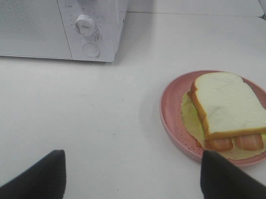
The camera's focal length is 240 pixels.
**Is the fingertip distance to the sandwich seen at 230,111 shorter than 0.1 metres?
a) Yes b) No**
b) No

**What's the spacing between the jaw tips and the plate seen at 170,119?
a) 0.32 metres b) 1.69 metres c) 0.55 metres d) 0.97 metres**
a) 0.32 metres

